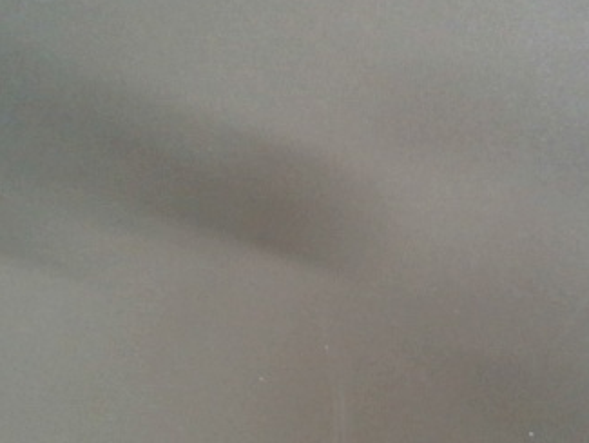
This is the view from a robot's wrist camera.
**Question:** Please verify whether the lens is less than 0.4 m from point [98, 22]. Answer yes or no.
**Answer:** Yes.

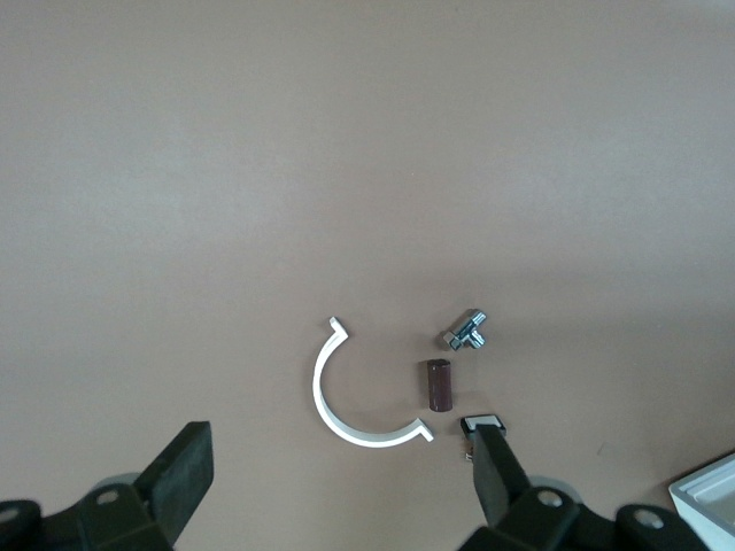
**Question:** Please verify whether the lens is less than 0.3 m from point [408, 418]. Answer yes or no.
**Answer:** No.

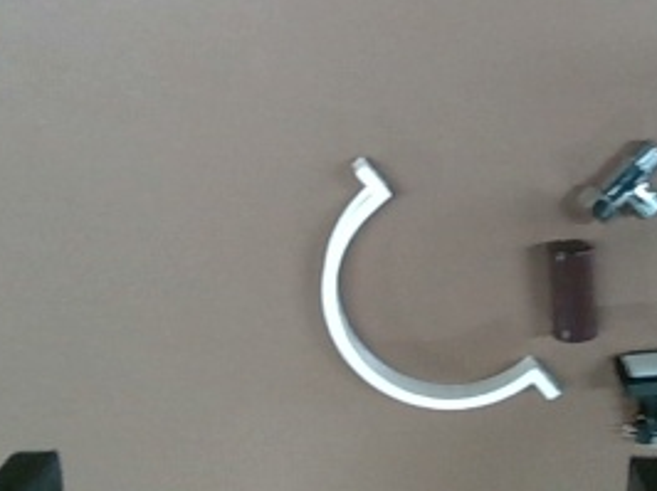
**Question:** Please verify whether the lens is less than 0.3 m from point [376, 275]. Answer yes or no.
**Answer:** No.

